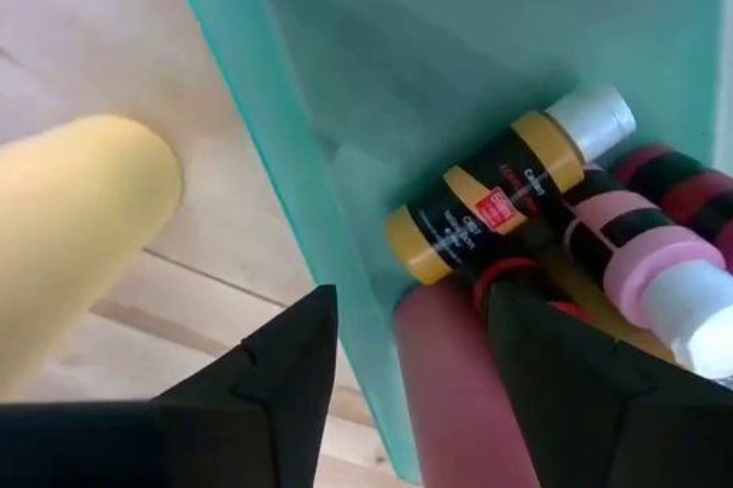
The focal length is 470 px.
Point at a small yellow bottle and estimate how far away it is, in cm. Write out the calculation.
Position in the image: (491, 191)
Edge pixels: (398, 260), (620, 98)
Apparent size = √((620 − 398)² + (260 − 98)²) = 275 px
Real size ≈ 9.8 cm
Distance from the camera = focal length × real size ÷ apparent size = 470 × 9.8 ÷ 275 = 16.7 cm
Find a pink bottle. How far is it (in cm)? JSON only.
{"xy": [473, 453], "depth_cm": 14.1}
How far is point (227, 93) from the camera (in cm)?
17.5
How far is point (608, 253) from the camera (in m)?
0.150
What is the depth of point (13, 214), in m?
0.108
